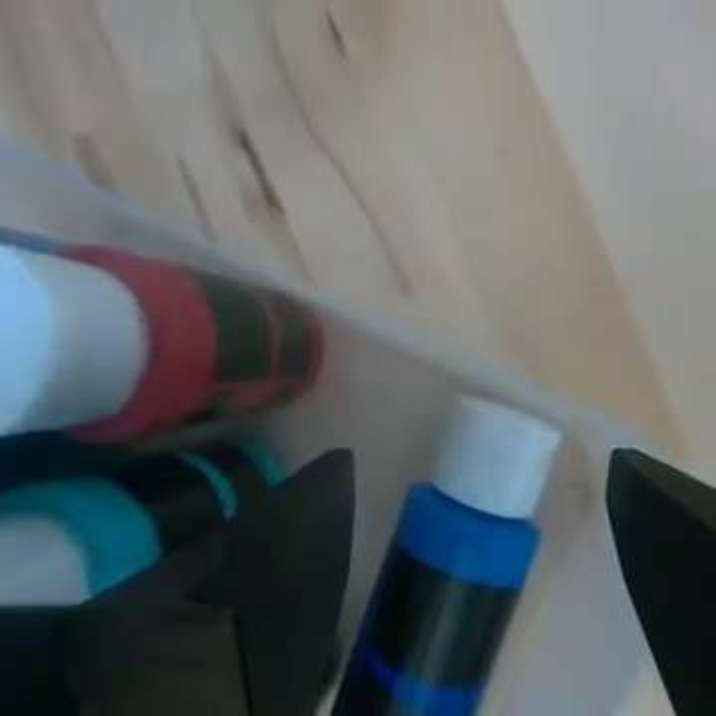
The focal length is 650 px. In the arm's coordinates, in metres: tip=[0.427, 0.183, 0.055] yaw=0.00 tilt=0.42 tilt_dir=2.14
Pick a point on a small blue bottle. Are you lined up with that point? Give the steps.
Small blue bottle: pixel (466, 536)
Going straight down, the gripper lands at: (522, 444)
Error right in the picture ≈ -0.011 m
Error up in the picture ≈ -0.019 m
Picture right, in the arm's axes = (cos(yaw), sin(yaw)) = (cos(0.00), sin(0.00)) = (1.000, 0.000)
Picture up, in the arm's axes = (-sin(yaw), cos(yaw)) = (0.000, 1.000)
Move = error right * picture right + error up * picture up = -0.011 * (1.000, 0.000) + (-0.019) * (0.000, 1.000) = (-0.011, -0.019) m
Goal = tip + move = (0.427, 0.183) + (-0.011, -0.019) = (0.416, 0.164) m
Length of the move = sqrt((-0.011)^2 + (-0.019)^2) = 0.022 m
Lined up (within 0.02 m)? 0.022 >= 0.02, so no
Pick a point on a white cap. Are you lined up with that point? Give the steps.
White cap: pixel (12, 341)
Going straight down, the gripper lands at: (522, 444)
Error right in the picture ≈ -0.058 m
Error up in the picture ≈ 0.022 m
Picture right, in the arm's axes = (cos(yaw), sin(yaw)) = (cos(0.00), sin(0.00)) = (1.000, 0.000)
Picture up, in the arm's axes = (-sin(yaw), cos(yaw)) = (0.000, 1.000)
Move = error right * picture right + error up * picture up = -0.058 * (1.000, 0.000) + 0.022 * (0.000, 1.000) = (-0.058, 0.022) m
Goal = tip + move = (0.427, 0.183) + (-0.058, 0.022) = (0.369, 0.205) m
Length of the move = sqrt((-0.058)^2 + 0.022^2) = 0.062 m
Lined up (within 0.02 m)? 0.062 >= 0.02, so no
